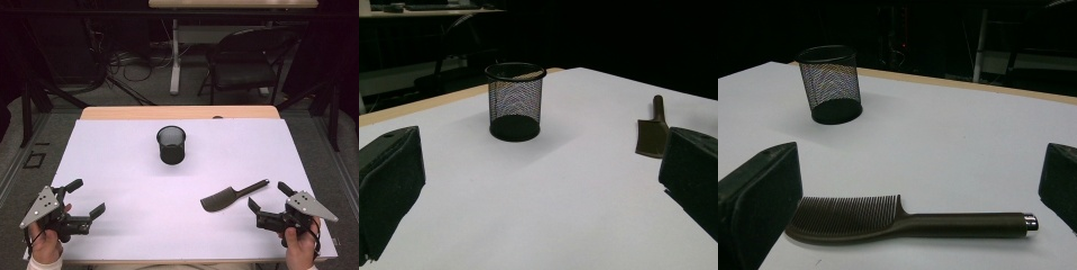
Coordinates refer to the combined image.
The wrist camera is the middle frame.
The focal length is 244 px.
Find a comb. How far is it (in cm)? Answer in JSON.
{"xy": [652, 128], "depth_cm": 40.6}
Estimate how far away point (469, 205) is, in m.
0.26
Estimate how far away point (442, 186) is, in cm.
28.5
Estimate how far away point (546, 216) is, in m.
0.25
